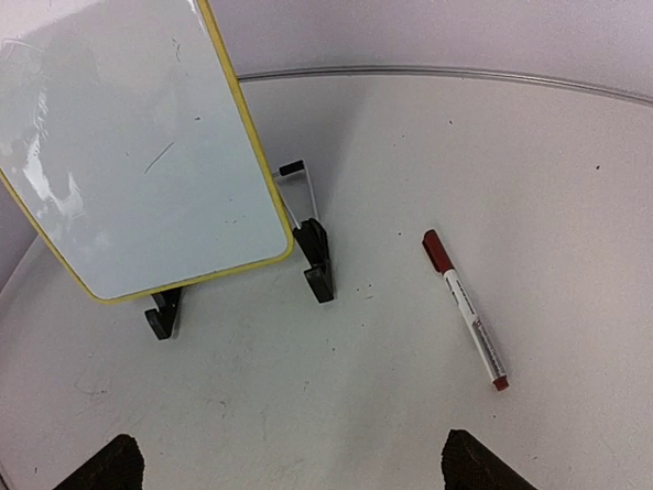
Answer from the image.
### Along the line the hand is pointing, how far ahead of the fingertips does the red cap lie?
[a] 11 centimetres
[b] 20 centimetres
[b]

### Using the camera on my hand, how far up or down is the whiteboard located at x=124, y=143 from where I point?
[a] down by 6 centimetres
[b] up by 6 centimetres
[b]

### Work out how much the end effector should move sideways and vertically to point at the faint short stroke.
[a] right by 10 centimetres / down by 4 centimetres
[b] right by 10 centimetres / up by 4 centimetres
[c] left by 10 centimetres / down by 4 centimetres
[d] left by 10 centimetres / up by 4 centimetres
[d]

